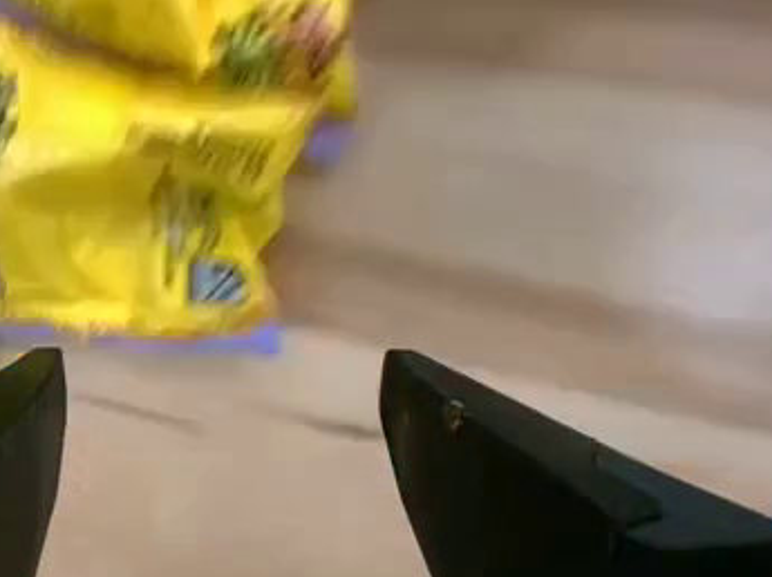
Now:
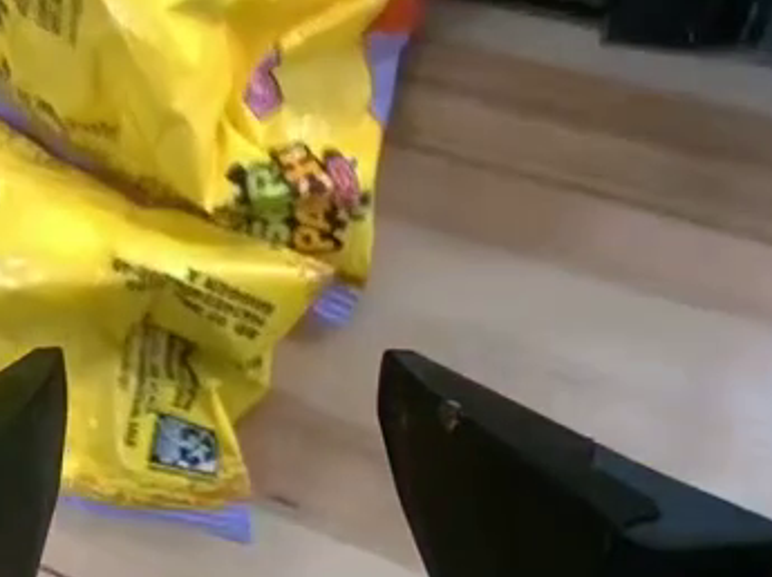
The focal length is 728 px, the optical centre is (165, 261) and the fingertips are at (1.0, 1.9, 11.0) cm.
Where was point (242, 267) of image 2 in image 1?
[237, 122]
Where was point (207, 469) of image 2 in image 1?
[237, 298]
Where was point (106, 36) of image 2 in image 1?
out of view
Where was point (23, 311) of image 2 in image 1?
[57, 189]
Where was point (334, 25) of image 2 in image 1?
out of view
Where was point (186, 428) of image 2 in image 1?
[214, 265]
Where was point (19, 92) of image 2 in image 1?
out of view
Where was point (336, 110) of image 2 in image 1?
out of view
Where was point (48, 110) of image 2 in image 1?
[50, 3]
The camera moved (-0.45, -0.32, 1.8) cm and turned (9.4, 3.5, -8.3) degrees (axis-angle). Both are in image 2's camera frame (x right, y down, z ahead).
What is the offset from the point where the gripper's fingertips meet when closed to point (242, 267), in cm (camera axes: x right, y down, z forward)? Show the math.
In image 1: (237, 122)
Lens distortion: small
Corrected for the turn = (237, 122) rotated by (-9.4, -3.5, 8.3) degrees = (202, 251)
Disparity in x = 202 − 242 = -40 px
Pixels from centre = 202 − 165 = 37 px
Depth = (focal length × move right − pixels from centre × move ahead) ÷ disparity = (728 × (-0.45) − 37 × 1.8) ÷ (-40) = (-327.6 − 66.6) ÷ (-40) = -394.2 ÷ (-40) = 9.9 cm
Right of the camera = (x − centre x) × depth ÷ focal length = (242 − 165) × 9.9 ÷ 728 = 1.0 cm
Down from the camera = (y − centre y) × depth ÷ focal length = (267 − 261) × 9.9 ÷ 728 = 0.1 cm
From the fingertips = (right, down, depth) − fingertips = (1.0, 0.1, 9.9) − (1.0, 1.9, 11.0) = (0.0, -1.8, -1.1) cm
Would closing now pinch that exact spot? no
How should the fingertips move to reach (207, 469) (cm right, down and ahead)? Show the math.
In image 1: (237, 298)
Lens distortion: small
Corrected for the turn = (237, 298) rotated by (-9.4, -3.5, 8.3) degrees = (179, 426)
Disparity in y = 426 − 469 = -43 px
Pixels from centre = 426 − 261 = 165 px
Depth = (focal length × move down − pixels from centre × move ahead) ÷ disparity = (728 × (-0.32) − 165 × 1.8) ÷ (-43) = (-232.96 − 297) ÷ (-43) = -529.96 ÷ (-43) = 12.3 cm
Right of the camera = (x − centre x) × depth ÷ focal length = (207 − 165) × 12.3 ÷ 728 = 0.7 cm
Down from the camera = (y − centre y) × depth ÷ focal length = (469 − 261) × 12.3 ÷ 728 = 3.5 cm
From the fingertips = (right, down, depth) − fingertips = (0.7, 3.5, 12.3) − (1.0, 1.9, 11.0) = (-0.3, 1.6, 1.3) cm
Would closing now pinch that exact spot? no
